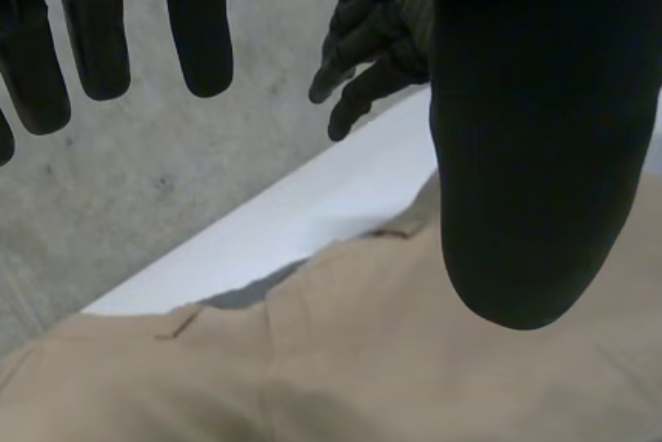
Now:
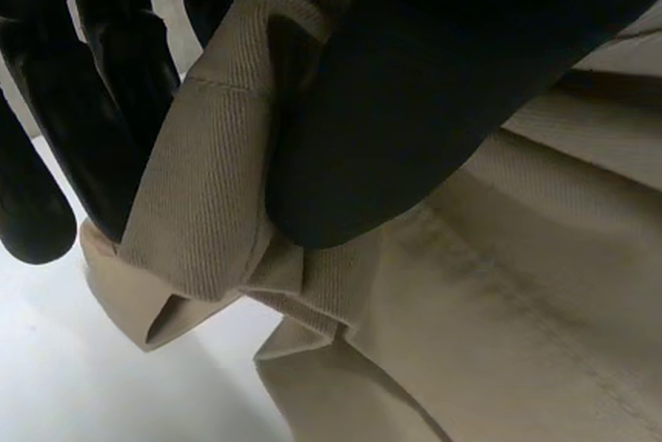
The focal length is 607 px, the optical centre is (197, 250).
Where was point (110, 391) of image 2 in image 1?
out of view
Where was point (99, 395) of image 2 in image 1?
out of view
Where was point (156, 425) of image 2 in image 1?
out of view
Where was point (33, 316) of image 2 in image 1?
out of view
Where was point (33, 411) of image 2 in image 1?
out of view
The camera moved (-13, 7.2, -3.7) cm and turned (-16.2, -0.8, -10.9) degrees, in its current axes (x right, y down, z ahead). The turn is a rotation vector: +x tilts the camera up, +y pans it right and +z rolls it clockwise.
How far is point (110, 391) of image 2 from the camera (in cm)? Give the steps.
Same point in image 1: out of view, so can't triangulate
Depth ≈ 31.3 cm
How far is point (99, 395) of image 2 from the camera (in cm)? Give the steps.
Same point in image 1: out of view, so can't triangulate
Depth ≈ 31.2 cm
